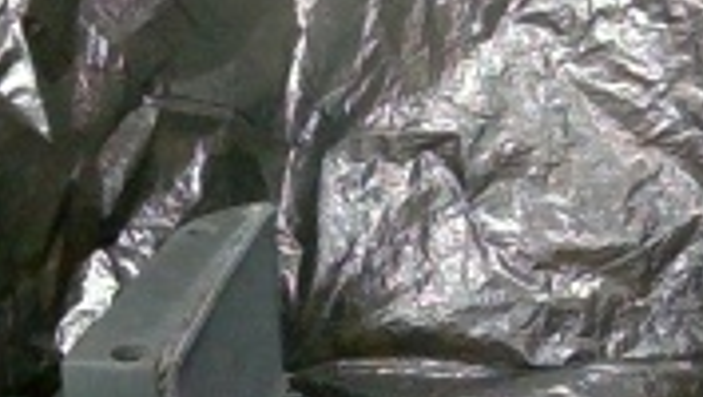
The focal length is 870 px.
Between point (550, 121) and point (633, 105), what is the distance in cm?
1.0

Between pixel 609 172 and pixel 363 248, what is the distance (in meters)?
0.030

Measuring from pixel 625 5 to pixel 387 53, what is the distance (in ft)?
0.096

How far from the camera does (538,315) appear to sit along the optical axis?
0.097m

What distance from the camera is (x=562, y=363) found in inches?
3.85

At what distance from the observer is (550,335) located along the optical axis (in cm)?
9.8

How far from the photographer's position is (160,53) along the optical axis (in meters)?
0.109

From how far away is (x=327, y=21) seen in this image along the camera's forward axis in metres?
0.106

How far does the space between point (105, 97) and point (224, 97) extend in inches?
0.55

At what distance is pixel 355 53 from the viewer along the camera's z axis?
0.344ft

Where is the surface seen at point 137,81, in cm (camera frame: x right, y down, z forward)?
(-2.6, -1.4, 10.8)

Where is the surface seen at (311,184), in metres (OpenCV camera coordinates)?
(-0.004, -0.002, 0.103)

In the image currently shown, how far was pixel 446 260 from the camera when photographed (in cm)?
9.9

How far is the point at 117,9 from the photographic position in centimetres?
10.9

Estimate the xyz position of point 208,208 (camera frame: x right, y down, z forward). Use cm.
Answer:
(-1.7, 0.1, 10.6)

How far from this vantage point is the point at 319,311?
0.102 m
